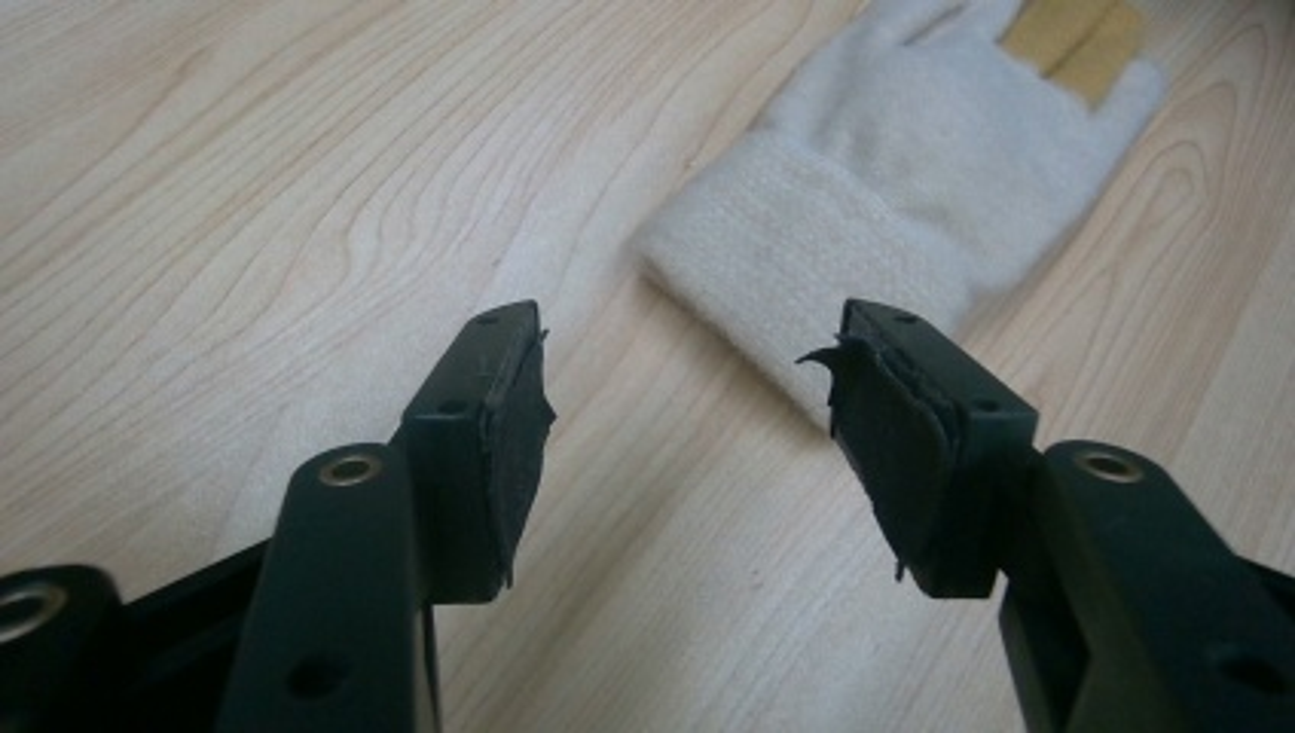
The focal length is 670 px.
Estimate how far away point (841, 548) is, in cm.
15.5
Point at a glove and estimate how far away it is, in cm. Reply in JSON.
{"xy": [920, 166], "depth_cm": 16.7}
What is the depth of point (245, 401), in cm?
14.9
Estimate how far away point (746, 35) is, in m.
0.212
